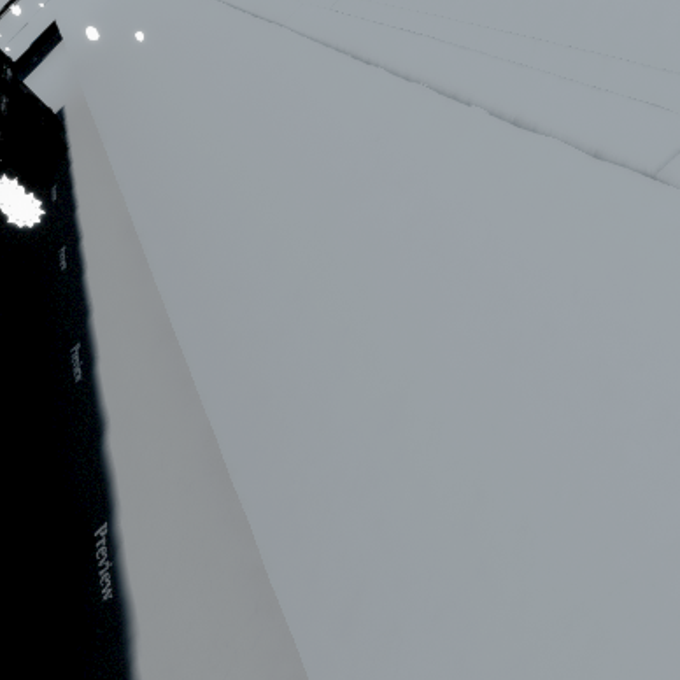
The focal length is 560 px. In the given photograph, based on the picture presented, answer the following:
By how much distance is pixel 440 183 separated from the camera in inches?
134

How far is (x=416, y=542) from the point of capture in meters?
2.22

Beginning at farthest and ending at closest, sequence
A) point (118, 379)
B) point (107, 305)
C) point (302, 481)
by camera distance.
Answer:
1. point (107, 305)
2. point (118, 379)
3. point (302, 481)

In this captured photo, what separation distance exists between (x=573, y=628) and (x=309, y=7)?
628 centimetres

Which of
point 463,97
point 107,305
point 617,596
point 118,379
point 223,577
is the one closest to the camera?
point 617,596

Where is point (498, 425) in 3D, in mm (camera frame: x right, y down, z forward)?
(666, 366, 2330)

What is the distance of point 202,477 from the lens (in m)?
3.83

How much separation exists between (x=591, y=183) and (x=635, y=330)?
903 millimetres

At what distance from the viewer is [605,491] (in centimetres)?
196

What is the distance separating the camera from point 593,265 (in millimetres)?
2513

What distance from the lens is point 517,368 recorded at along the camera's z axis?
2429 millimetres

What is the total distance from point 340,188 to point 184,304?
1.44 meters

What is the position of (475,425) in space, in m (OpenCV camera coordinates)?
(0.58, 0.37, 2.38)

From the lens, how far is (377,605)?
84.9 inches

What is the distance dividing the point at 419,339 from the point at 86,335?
4482mm

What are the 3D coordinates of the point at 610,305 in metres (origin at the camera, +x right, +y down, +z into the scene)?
(1.13, -0.13, 2.36)

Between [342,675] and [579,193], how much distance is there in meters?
2.42

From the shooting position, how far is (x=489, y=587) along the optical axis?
1978mm

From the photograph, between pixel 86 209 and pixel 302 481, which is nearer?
pixel 302 481

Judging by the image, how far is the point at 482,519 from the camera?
213 centimetres

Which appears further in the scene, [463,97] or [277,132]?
[277,132]

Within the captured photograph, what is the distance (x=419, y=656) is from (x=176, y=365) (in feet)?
11.2

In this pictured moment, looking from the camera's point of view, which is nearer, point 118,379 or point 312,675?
point 312,675
